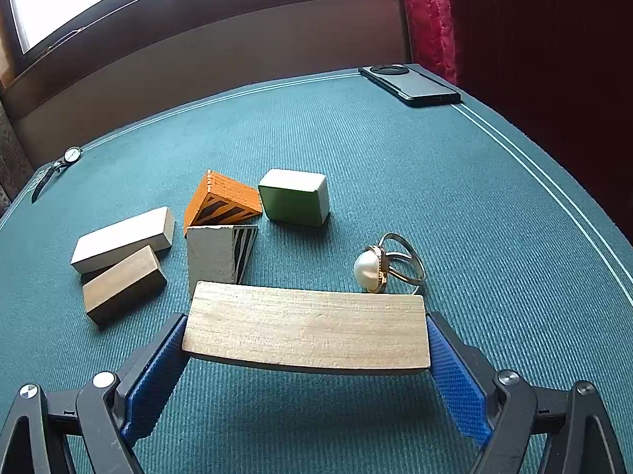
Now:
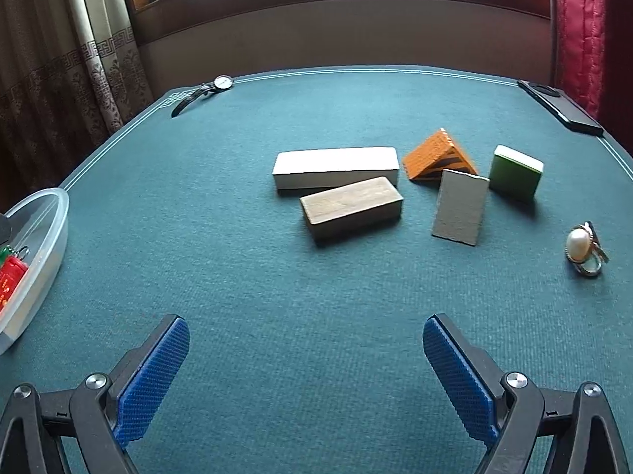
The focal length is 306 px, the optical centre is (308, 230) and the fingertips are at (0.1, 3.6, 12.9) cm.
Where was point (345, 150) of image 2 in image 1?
[130, 220]
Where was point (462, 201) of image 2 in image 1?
[209, 258]
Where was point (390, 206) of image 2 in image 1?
[148, 278]
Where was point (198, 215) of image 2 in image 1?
[33, 311]
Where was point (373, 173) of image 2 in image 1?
[142, 243]
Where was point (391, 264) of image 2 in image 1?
[149, 339]
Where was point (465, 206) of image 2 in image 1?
[213, 262]
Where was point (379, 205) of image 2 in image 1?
[135, 281]
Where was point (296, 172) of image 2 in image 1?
[86, 257]
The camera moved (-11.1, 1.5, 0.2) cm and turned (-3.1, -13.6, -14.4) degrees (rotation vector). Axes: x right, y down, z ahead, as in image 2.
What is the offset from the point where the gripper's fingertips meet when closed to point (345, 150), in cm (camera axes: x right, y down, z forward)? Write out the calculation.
In image 1: (130, 220)
Lens distortion: too large to triangulate
Depth by eye: about 22.7 cm
Right of the camera: about 2.9 cm
Down from the camera: about -6.1 cm
From the fingertips = (right, down, depth) - fingertips = (2.9, -6.1, 22.7) - (0.1, 3.6, 12.9) = (2.8, -9.7, 9.8) cm
Between the fingers? no
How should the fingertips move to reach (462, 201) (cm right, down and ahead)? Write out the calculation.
In image 1: (209, 258)
Lens distortion: too large to triangulate
Depth by eye: about 16.9 cm
Right of the camera: about 9.4 cm
Down from the camera: about -1.7 cm
From the fingertips = (right, down, depth) - fingertips = (9.4, -1.7, 16.9) - (0.1, 3.6, 12.9) = (9.3, -5.3, 4.0) cm
Between the fingers? no
